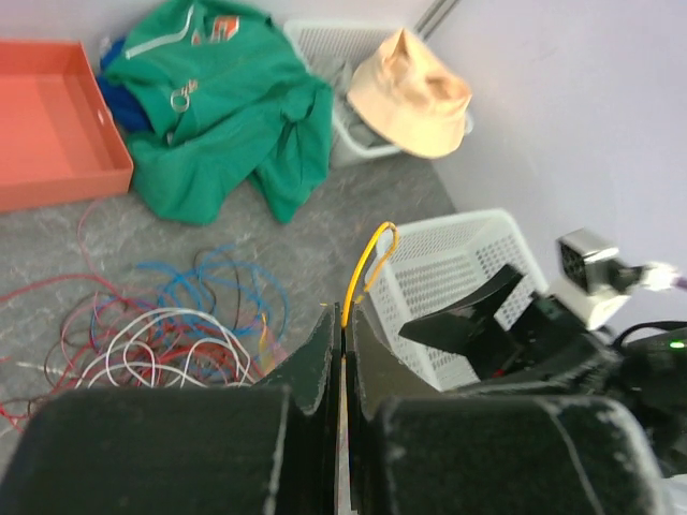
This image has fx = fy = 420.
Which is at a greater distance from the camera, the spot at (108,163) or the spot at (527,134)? The spot at (527,134).
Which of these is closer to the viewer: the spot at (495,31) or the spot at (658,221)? The spot at (658,221).
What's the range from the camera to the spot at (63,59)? 52.0 cm.
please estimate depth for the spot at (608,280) 31.7 cm.
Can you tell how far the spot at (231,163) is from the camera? 57.0 cm.
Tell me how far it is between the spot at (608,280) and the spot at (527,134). 53.8 cm.
